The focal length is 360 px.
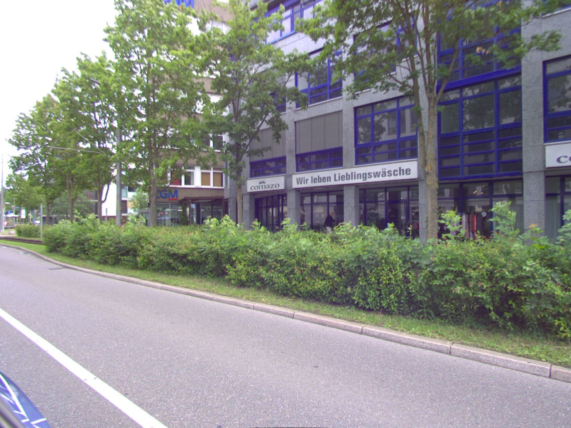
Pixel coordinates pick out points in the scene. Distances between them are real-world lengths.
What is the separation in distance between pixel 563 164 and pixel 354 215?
818 cm

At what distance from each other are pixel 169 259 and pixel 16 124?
35890 mm

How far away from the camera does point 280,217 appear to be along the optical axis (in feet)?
78.8

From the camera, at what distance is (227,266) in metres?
7.70

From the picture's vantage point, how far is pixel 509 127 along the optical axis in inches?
521

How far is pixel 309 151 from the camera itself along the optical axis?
18.9 m

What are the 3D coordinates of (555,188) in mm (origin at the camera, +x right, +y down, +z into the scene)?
(10878, -984, 14159)

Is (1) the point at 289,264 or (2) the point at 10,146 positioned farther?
(2) the point at 10,146

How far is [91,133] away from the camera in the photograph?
24.6 m

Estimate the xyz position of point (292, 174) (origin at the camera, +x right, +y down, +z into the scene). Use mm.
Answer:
(409, -2118, 19537)

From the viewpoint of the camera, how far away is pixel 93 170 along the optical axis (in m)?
28.2

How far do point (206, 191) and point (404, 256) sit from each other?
1130 inches

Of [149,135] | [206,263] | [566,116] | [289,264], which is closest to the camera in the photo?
[289,264]

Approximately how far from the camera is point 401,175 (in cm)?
1517

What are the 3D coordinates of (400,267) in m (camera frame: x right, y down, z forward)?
(1.70, 0.76, 5.21)

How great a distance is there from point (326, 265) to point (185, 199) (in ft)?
90.7

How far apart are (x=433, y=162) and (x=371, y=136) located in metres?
6.37

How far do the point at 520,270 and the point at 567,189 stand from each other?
41.9 feet

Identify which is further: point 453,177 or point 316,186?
point 316,186

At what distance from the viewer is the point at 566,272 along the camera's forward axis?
403cm

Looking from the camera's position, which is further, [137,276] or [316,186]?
[316,186]

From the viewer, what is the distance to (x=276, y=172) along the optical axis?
20.7m

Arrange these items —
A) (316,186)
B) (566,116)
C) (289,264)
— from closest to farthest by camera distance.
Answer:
(289,264), (566,116), (316,186)
